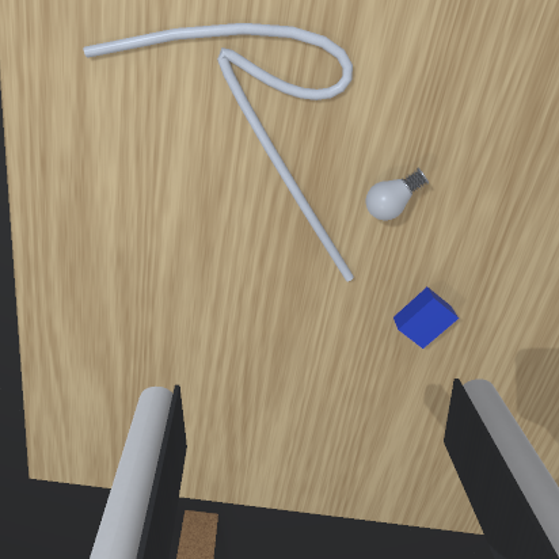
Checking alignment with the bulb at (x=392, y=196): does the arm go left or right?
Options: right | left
right
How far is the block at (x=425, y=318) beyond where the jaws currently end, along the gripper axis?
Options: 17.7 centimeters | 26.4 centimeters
26.4 centimeters
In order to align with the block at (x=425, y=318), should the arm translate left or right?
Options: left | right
right
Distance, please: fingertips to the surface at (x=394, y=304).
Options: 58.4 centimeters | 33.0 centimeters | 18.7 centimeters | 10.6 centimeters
33.0 centimeters
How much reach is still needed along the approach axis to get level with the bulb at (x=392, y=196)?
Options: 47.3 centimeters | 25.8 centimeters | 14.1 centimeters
25.8 centimeters
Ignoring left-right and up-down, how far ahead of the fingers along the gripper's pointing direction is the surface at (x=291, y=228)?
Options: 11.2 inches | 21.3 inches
11.2 inches
